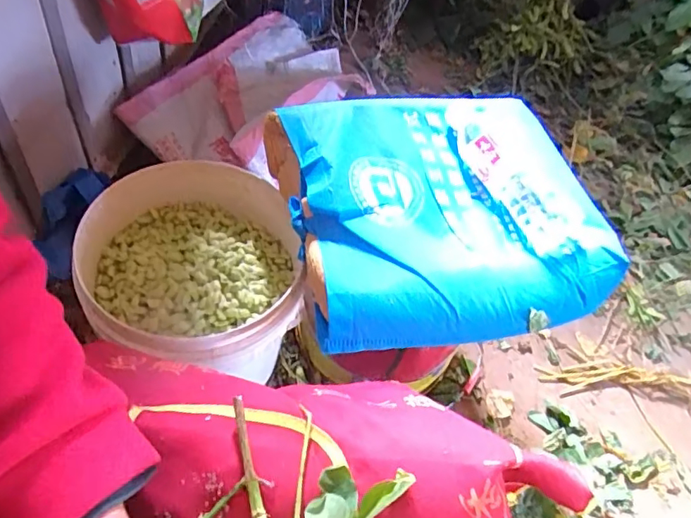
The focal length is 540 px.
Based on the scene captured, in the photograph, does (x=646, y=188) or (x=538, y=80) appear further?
(x=538, y=80)

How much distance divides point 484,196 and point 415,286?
0.174 m

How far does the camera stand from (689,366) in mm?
989

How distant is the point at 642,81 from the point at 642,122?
10.8cm

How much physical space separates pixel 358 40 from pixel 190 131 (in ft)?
2.008

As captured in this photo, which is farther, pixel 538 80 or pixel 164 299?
pixel 538 80

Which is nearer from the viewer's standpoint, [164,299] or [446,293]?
[446,293]

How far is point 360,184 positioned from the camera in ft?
1.964

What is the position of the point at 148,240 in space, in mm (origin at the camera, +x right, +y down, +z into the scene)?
(-259, -24, 695)

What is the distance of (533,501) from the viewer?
791mm

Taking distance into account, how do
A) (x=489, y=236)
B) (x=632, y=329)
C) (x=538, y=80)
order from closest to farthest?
(x=489, y=236) < (x=632, y=329) < (x=538, y=80)

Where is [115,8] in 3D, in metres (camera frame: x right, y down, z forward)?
(-0.337, -0.367, 0.776)

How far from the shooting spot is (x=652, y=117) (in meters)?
1.264

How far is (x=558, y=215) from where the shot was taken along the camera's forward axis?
617 millimetres

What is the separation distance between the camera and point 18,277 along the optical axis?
325mm

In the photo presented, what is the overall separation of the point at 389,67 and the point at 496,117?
29.55 inches

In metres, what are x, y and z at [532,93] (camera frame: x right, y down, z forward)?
(0.478, -0.425, 1.393)

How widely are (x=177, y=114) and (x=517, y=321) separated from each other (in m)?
0.769

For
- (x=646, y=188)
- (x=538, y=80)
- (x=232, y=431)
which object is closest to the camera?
(x=232, y=431)

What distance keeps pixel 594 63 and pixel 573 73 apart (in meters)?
0.073

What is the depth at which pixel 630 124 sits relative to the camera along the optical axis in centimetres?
134.8

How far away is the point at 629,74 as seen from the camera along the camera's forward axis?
1.371m

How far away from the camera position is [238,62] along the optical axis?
1173 millimetres
